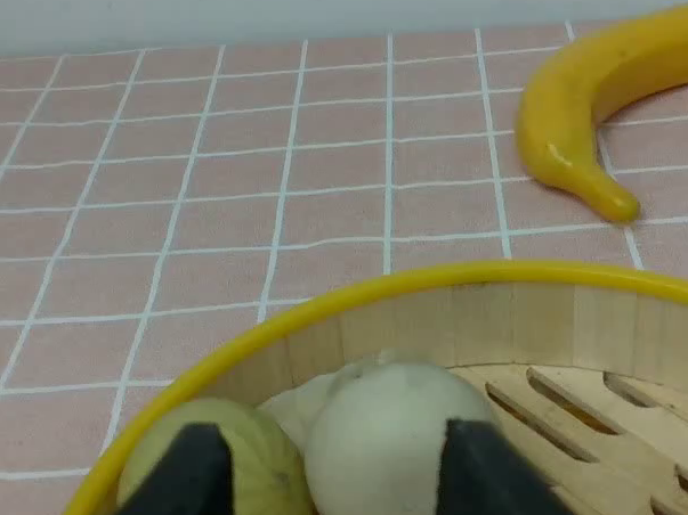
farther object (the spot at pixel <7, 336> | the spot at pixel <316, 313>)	the spot at pixel <7, 336>
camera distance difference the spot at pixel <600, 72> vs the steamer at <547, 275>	15.2 centimetres
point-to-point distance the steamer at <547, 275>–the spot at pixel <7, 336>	21.3 centimetres
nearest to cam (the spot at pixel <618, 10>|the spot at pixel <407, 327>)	the spot at pixel <407, 327>
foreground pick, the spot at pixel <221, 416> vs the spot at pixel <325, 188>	the spot at pixel <221, 416>
